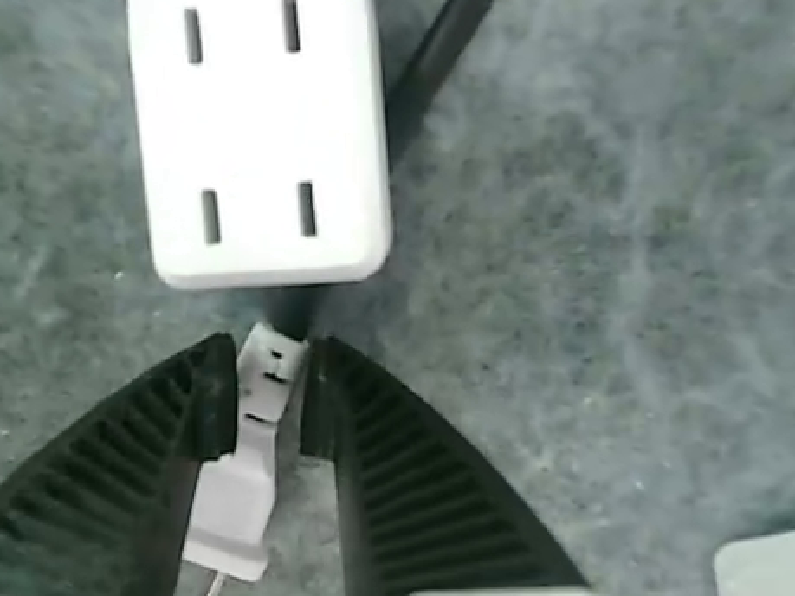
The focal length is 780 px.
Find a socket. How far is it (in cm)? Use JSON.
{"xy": [258, 80], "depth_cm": 9.5}
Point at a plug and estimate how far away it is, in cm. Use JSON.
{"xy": [232, 487], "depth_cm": 12.6}
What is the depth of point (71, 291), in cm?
12.8
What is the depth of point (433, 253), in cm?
12.1
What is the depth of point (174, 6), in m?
0.095
